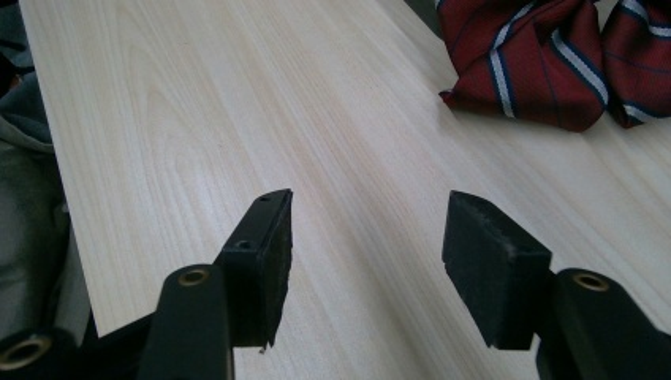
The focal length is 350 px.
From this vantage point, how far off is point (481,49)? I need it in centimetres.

16.2 cm

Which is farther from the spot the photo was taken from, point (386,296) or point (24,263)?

point (24,263)

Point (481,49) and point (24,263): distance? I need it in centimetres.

32.0 cm

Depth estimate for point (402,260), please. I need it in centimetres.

15.8 cm

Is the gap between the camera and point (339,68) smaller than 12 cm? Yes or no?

no

